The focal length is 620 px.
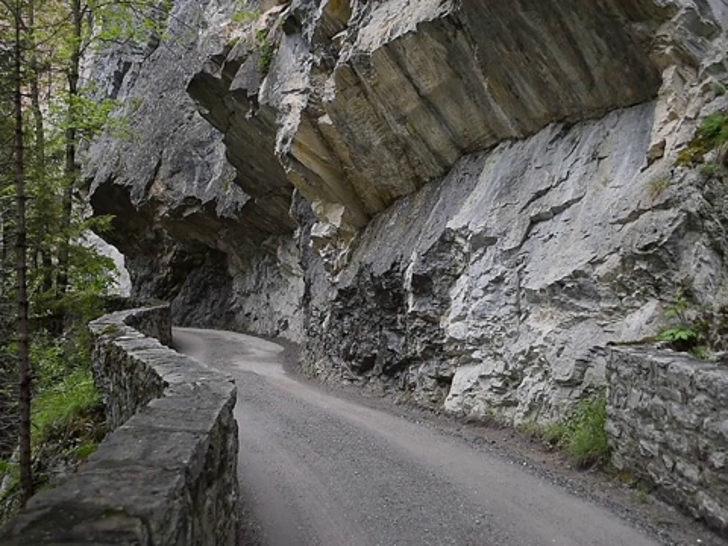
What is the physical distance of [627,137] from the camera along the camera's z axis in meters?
9.28

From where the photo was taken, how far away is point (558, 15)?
377 inches

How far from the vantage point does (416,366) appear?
11.6 meters

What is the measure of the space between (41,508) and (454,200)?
1037 centimetres

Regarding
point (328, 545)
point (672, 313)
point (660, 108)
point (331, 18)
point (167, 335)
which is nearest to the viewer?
point (328, 545)

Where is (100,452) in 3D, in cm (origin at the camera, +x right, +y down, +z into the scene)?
(-144, 98, 346)

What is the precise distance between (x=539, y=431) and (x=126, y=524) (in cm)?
649

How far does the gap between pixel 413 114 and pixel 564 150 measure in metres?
4.01

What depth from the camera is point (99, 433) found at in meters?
9.62

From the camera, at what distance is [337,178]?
16.3 metres

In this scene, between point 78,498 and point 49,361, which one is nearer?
point 78,498

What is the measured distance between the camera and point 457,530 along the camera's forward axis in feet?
17.2

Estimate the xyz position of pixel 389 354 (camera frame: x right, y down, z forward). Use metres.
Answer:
(0.52, 1.65, 12.52)

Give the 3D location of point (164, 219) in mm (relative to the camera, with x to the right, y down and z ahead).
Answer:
(-9340, -2533, 29524)

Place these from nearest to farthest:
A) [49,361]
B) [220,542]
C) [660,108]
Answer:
1. [220,542]
2. [660,108]
3. [49,361]

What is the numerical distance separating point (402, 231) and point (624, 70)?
586cm

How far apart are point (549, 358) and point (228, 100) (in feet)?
57.5

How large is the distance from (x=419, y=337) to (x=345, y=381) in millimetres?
3166

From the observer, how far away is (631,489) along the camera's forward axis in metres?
6.10

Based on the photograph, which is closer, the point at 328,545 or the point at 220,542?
the point at 220,542

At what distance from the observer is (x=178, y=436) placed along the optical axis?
12.5ft

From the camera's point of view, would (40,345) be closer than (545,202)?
No

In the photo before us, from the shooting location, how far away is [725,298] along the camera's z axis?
23.6 ft
